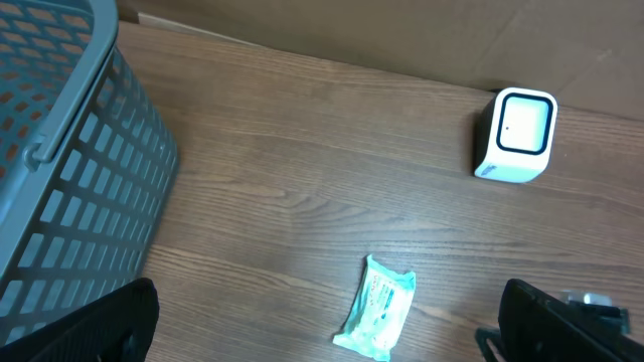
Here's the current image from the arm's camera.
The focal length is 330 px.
Up/down (gripper camera) from the gripper's centerline to the packet near (x=369, y=333): down
the packet near (x=369, y=333) offset left or right of the jaws: 2.4 in right
gripper advance to level with the packet near (x=369, y=333): 9.0 in
